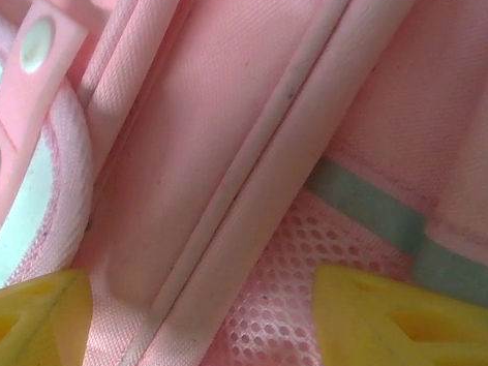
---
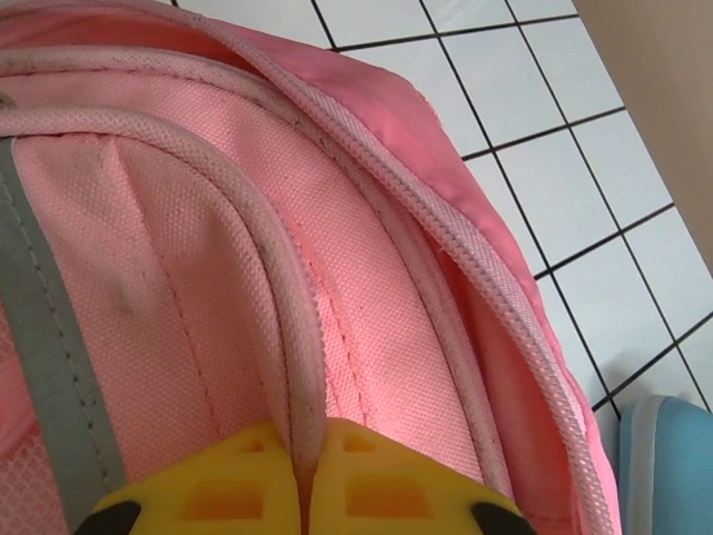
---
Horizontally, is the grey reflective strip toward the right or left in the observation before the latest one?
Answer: right
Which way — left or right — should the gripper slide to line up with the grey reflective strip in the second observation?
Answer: left
